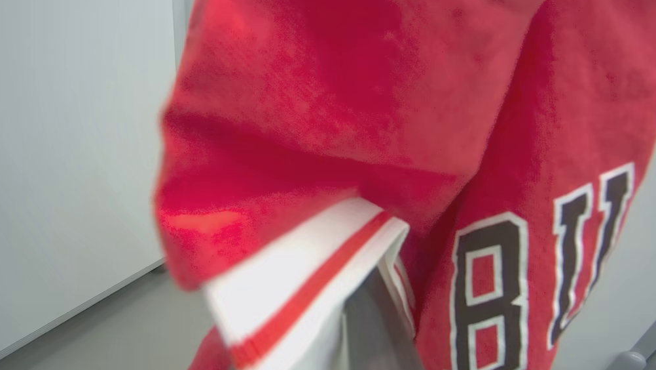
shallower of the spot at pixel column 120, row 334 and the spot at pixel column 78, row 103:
the spot at pixel column 78, row 103
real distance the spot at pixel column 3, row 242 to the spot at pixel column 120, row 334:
31.4 centimetres
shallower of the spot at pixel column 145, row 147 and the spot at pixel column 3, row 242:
the spot at pixel column 3, row 242
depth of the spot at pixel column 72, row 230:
55.8 centimetres
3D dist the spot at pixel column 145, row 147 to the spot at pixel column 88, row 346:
43.0 centimetres
